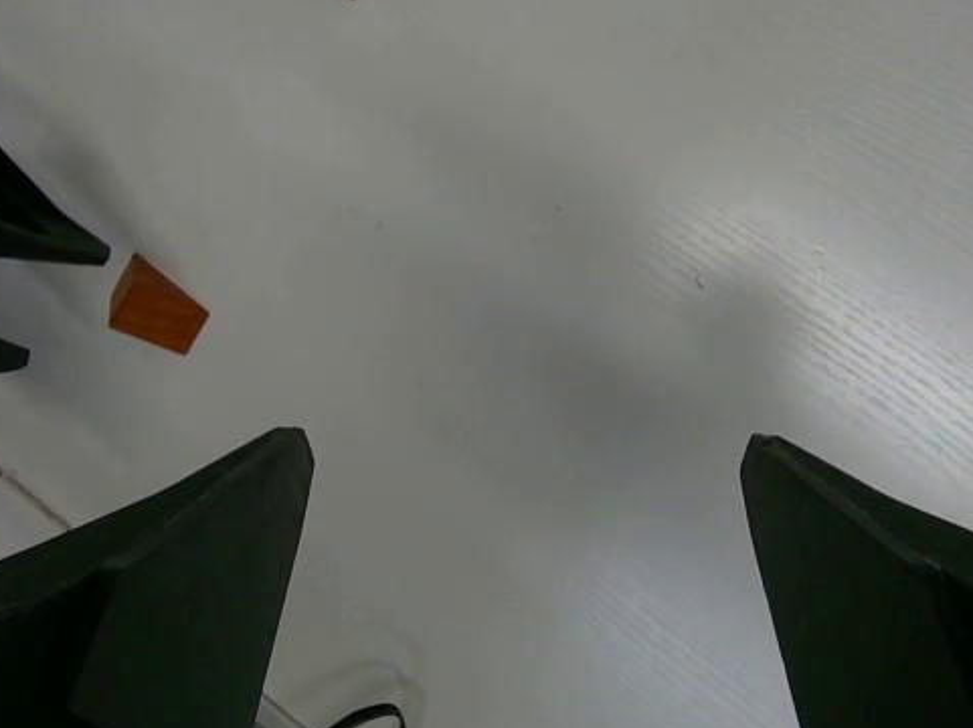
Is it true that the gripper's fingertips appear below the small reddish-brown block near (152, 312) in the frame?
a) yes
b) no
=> a
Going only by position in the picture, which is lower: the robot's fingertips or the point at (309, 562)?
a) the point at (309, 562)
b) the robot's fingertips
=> a
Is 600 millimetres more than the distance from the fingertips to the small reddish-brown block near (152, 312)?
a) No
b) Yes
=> b
